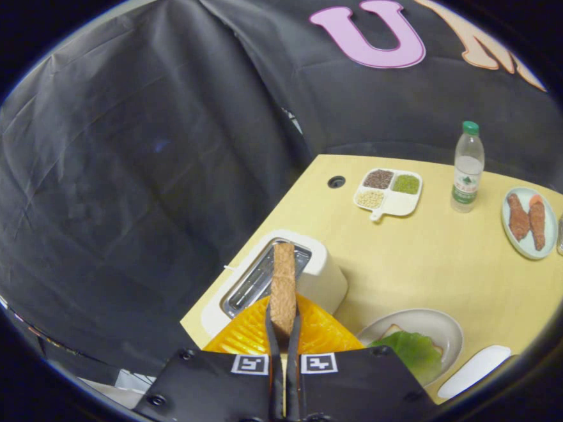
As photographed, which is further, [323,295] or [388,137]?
[388,137]

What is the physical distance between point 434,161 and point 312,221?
1.516 feet

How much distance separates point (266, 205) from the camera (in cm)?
86.7

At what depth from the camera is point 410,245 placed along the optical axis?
35.6cm

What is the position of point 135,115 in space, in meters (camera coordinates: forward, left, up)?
(0.459, 0.449, 0.339)

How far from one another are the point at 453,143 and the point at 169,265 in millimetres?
1044

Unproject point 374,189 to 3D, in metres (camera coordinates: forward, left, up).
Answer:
(0.477, -0.227, 0.061)

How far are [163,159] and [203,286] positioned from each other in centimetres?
58.1

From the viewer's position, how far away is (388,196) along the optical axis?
443mm

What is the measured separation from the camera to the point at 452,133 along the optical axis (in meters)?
0.40

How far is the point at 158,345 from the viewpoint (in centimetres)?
66.8

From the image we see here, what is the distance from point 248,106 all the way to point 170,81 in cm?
30.4

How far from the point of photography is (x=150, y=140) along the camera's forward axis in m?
0.52

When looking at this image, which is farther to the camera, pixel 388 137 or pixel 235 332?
pixel 388 137

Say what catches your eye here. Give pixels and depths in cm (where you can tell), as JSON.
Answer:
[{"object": "toaster", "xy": [318, 280], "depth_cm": 23.6}, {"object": "plate", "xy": [450, 331]}]

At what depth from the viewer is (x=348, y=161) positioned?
630mm

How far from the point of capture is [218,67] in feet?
1.76

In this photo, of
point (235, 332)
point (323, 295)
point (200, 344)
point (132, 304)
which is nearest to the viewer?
point (235, 332)
